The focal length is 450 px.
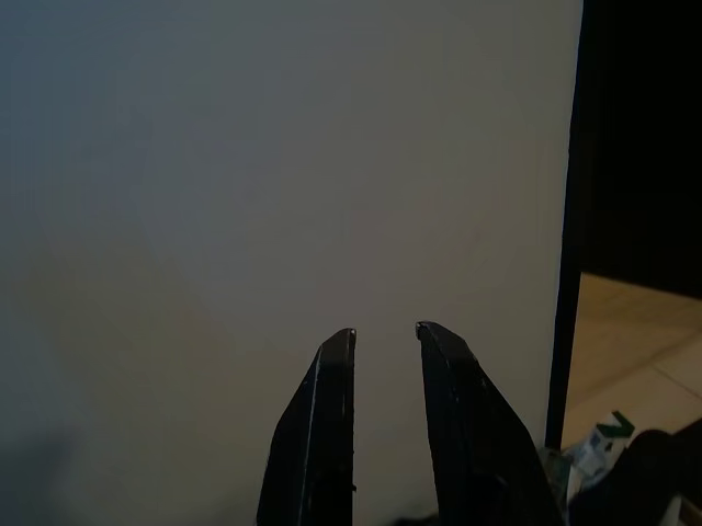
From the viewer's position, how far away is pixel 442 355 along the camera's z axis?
0.304 ft

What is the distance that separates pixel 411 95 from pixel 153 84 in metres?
0.189

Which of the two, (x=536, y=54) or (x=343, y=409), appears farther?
(x=536, y=54)

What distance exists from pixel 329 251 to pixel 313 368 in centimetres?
29.6

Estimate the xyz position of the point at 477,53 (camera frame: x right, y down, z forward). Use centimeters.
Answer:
(10.3, -16.7, 36.0)

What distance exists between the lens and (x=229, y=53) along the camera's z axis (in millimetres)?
296

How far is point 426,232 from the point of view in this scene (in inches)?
16.43

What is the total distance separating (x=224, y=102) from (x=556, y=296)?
0.429m

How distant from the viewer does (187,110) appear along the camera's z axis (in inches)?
11.79

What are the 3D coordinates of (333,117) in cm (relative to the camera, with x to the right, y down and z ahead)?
(-1.2, -10.7, 33.8)

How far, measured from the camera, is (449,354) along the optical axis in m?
0.091

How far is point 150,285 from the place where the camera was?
0.342 m

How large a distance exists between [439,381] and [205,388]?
35.6cm

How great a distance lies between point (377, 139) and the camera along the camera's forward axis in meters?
0.358

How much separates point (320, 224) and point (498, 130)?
0.592 feet

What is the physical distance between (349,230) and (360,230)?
0.41 inches

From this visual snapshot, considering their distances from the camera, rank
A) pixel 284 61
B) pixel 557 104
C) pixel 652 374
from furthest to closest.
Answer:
pixel 652 374 → pixel 557 104 → pixel 284 61

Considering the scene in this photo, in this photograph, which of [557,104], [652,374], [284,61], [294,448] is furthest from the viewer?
[652,374]

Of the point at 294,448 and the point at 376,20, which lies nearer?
the point at 294,448

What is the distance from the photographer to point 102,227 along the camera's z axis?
1.021 feet

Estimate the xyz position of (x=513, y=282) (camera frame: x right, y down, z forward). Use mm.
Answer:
(180, 26, 491)

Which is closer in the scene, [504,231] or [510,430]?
[510,430]

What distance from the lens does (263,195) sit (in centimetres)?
34.4
